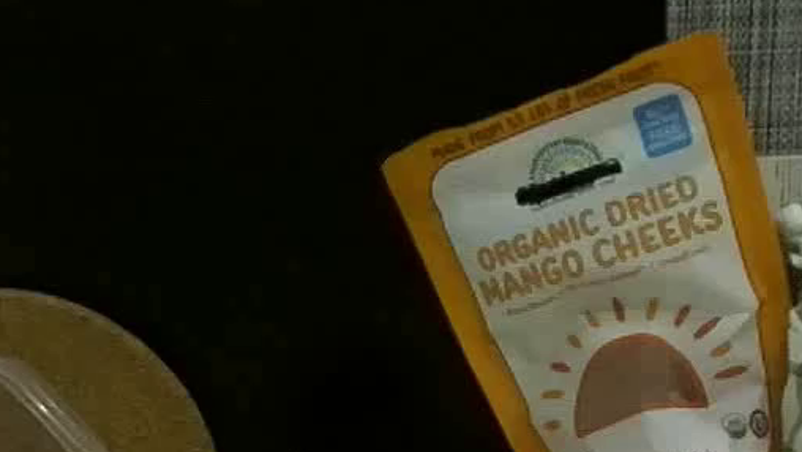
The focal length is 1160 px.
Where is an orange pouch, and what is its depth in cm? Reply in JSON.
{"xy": [621, 291], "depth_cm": 46.8}
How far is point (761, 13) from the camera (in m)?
0.437
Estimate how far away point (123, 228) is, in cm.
50.6
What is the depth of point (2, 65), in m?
0.484
